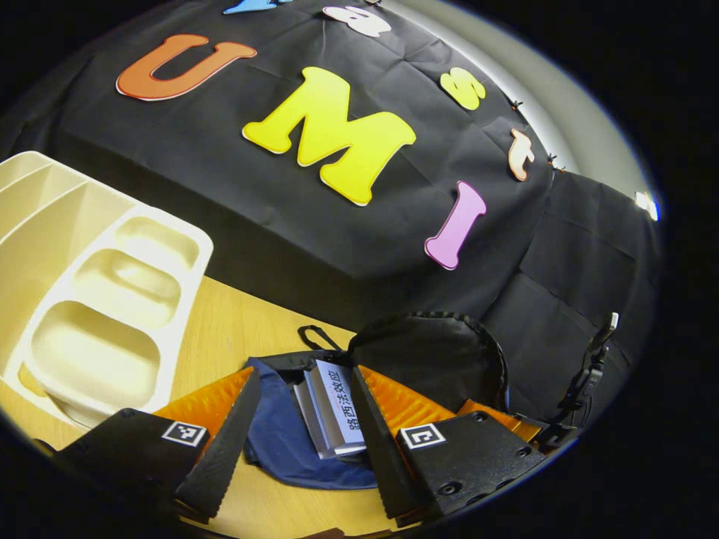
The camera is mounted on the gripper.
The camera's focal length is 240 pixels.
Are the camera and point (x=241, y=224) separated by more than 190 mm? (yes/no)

yes

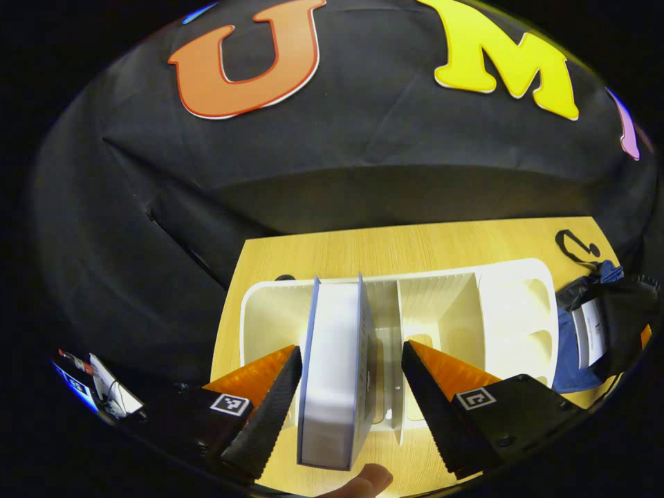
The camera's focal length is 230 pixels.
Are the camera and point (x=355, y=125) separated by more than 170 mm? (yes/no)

yes

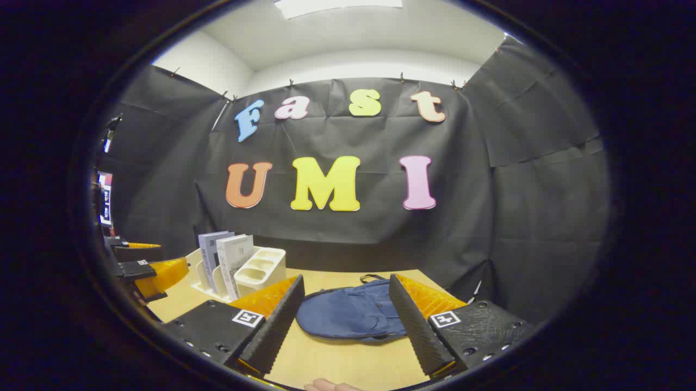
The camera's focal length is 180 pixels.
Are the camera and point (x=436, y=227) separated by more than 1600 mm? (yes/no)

no

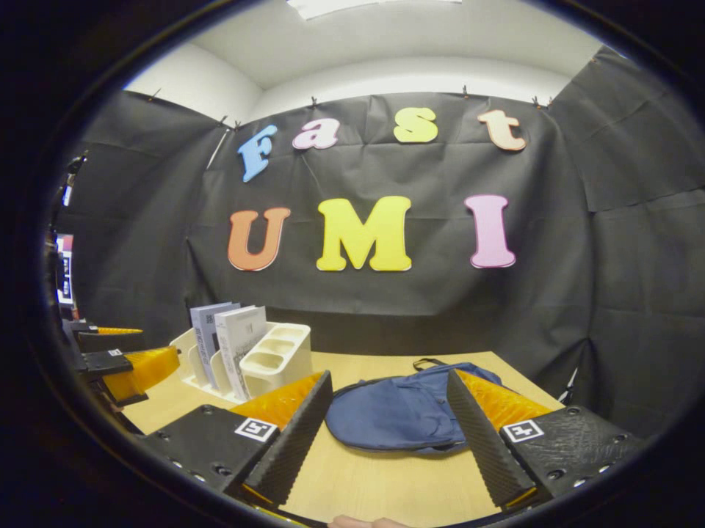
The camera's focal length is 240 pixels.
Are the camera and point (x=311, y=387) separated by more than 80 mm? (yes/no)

yes

